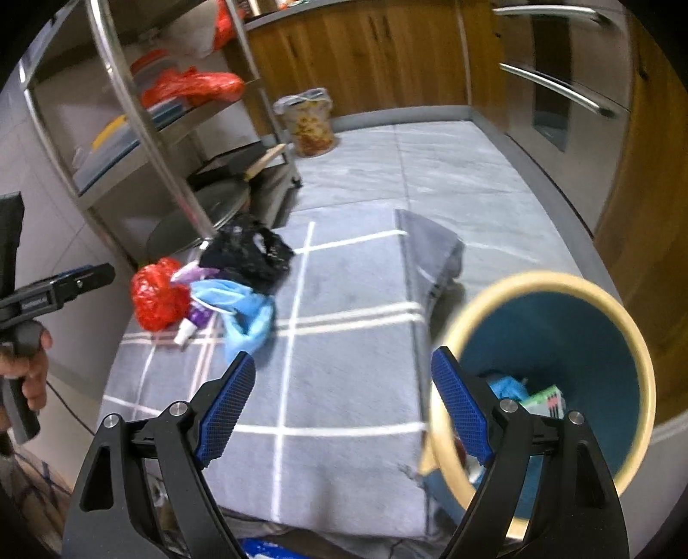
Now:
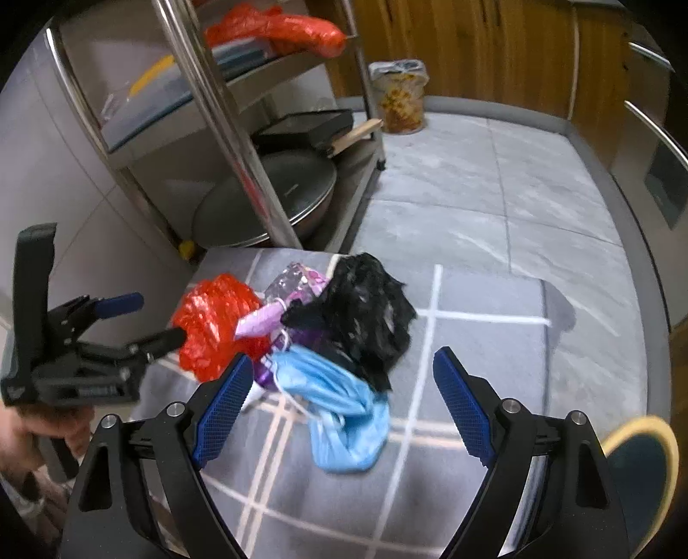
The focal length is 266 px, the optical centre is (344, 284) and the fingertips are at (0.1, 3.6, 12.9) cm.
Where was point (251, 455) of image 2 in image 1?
[187, 380]
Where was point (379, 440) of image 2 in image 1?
[263, 322]
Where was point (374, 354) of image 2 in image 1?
[256, 273]
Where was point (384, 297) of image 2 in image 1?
[254, 231]
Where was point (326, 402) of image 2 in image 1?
[222, 302]
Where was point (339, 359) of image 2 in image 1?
[232, 278]
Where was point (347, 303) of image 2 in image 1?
[229, 236]
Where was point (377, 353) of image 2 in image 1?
[259, 272]
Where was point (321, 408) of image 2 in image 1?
[220, 308]
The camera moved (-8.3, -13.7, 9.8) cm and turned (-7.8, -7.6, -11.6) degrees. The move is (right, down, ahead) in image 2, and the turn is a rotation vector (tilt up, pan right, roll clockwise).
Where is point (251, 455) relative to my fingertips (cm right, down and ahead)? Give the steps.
Same point in image 1: (187, 380)
Lens distortion: too large to triangulate
Depth by eye: about 22.4 cm
Right of the camera: about -9.8 cm
Down from the camera: about 18.0 cm
Offset = (right, down, depth) - fingertips = (-9.8, 18.0, 22.4) - (0.1, 3.6, 12.9) = (-9.9, 14.4, 9.5) cm
Would closing now pinch that exact spot? no
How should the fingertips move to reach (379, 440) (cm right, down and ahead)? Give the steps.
Same point in image 1: (263, 322)
Lens distortion: too large to triangulate
Depth by eye: about 18.9 cm
Right of the camera: about 2.8 cm
Down from the camera: about 12.8 cm
Offset = (right, down, depth) - fingertips = (2.8, 12.8, 18.9) - (0.1, 3.6, 12.9) = (2.7, 9.2, 6.0) cm
Would closing now pinch that exact spot? no
